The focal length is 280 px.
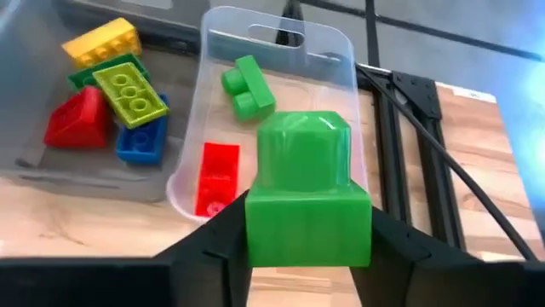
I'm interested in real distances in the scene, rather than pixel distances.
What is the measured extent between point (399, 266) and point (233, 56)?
0.291 m

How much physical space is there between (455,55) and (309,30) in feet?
6.658

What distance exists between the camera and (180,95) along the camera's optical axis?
299 mm

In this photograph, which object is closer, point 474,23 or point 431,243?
point 431,243

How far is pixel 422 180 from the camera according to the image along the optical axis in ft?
1.025

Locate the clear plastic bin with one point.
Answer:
(274,85)

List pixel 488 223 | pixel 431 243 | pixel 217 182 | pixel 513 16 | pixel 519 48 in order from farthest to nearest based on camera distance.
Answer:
pixel 513 16
pixel 519 48
pixel 488 223
pixel 217 182
pixel 431 243

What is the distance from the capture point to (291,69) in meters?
0.322

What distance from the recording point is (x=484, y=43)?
195.8 cm

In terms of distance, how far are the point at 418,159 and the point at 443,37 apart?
2.025 metres

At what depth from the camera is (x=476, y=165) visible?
33.5 centimetres

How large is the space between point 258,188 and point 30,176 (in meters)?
0.254

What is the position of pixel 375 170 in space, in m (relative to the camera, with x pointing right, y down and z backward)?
(0.114, 0.018, -0.308)

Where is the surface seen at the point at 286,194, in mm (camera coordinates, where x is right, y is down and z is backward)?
(4, 10, -72)

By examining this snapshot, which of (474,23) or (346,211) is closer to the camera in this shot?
(346,211)

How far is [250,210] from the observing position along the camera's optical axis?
0.070 metres

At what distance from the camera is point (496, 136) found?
1.202ft

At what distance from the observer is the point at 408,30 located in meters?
1.848
